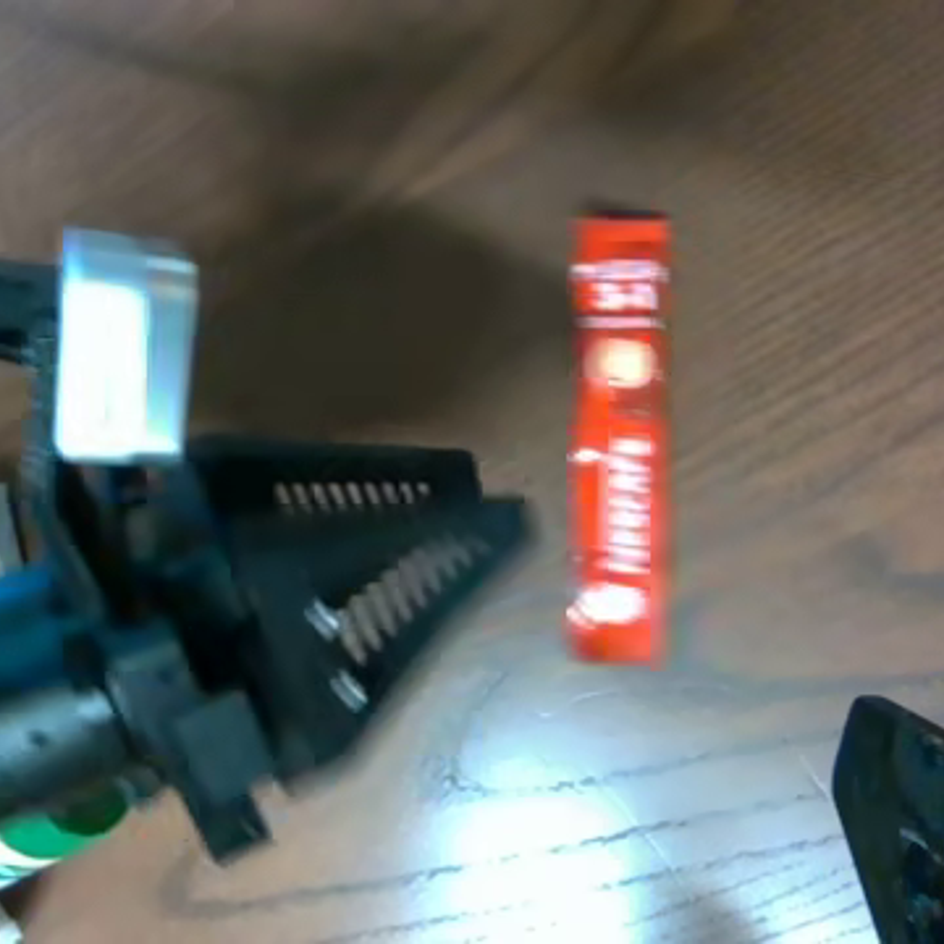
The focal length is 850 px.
Can you estimate how long the red packet is? Roughly is fine.
Answer:
0.16 m
Measured side to side, is the red packet larger than 0.02 m?
Answer:
Yes
Give me the range from the camera to the red packet. Roughly is fine.
Answer:
0.31 m
